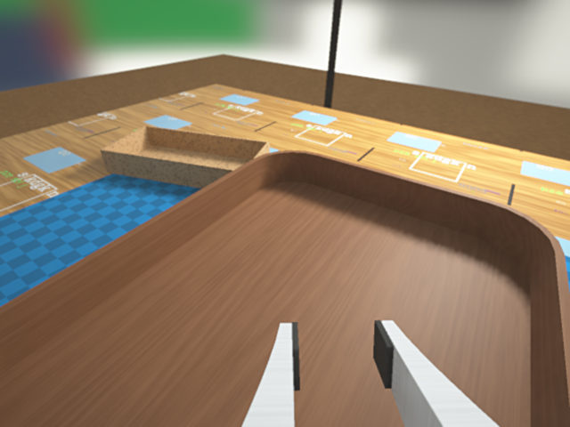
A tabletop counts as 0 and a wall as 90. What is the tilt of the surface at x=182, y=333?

0 degrees.

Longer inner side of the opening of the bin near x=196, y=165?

15.6 centimeters.

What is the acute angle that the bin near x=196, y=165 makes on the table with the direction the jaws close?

16 degrees.

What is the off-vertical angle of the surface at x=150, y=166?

0 degrees.

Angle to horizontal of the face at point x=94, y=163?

0 degrees.

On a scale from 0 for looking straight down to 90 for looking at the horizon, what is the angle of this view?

55 degrees.

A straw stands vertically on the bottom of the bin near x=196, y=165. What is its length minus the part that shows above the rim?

2.4 centimeters.

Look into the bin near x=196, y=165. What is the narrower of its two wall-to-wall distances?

7.3 centimeters.

